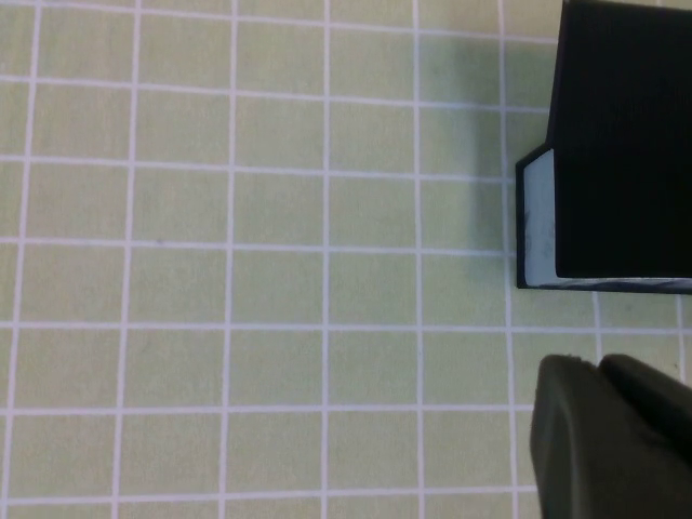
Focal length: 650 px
How far apart, point to point, are pixel (210, 211) and pixel (274, 366)?
A: 60 millimetres B: 84 millimetres
-> B
Q: distance between pixel (561, 100) and pixel (307, 38)?
A: 136 millimetres B: 194 millimetres C: 95 millimetres D: 277 millimetres
-> A
Tell me how far into the scene pixel (274, 366) sits, measured from the camera.
A: 165 millimetres B: 324 millimetres
-> B
Need depth of pixel (276, 156) from the camera.
A: 3518 millimetres B: 1613 millimetres C: 339 millimetres D: 740 millimetres
-> C
Give me the depth of pixel (561, 100).
A: 189 millimetres B: 840 millimetres C: 310 millimetres D: 511 millimetres
-> C
What's the range from the camera to pixel (210, 211)?
A: 198 millimetres B: 330 millimetres
-> B
What's the z-distance of pixel (448, 333) from the camera?
A: 338 millimetres B: 516 millimetres
-> A
Quick one: depth of pixel (141, 478)?
A: 102 millimetres B: 59 millimetres C: 177 millimetres D: 308 millimetres
-> D
